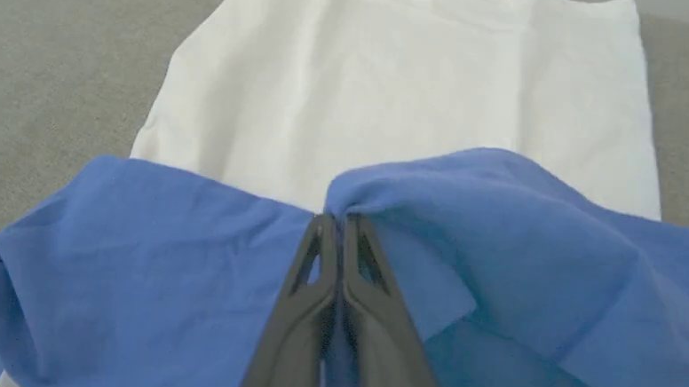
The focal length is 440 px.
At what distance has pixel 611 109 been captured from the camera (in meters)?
0.24

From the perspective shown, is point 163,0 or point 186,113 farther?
point 163,0

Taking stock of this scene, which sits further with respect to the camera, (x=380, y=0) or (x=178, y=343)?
(x=380, y=0)

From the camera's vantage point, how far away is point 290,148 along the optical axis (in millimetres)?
244

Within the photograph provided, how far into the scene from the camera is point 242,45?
289 millimetres

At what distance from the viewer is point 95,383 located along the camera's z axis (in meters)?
0.18

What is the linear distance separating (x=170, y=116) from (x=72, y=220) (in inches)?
3.02

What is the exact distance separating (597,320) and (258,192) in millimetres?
160

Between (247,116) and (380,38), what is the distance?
10.8 cm

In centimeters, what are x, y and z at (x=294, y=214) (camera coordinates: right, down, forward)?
(-2.5, 1.0, 21.6)

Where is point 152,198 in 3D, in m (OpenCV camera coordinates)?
(-0.097, 0.003, 0.220)

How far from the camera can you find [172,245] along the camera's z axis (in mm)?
210

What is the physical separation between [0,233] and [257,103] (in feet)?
0.48

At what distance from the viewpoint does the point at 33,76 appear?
0.32m

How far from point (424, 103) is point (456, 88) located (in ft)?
0.07

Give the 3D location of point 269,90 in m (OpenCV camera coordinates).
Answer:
(-0.047, -0.064, 0.271)

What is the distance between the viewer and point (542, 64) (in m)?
0.26

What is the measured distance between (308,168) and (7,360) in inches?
6.17

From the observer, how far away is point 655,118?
0.767 ft

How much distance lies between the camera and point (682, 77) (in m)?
0.25

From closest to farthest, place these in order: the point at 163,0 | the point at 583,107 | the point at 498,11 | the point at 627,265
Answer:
the point at 627,265 → the point at 583,107 → the point at 498,11 → the point at 163,0

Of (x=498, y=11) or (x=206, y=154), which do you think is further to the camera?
(x=498, y=11)

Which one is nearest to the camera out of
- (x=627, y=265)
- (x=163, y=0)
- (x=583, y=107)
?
(x=627, y=265)
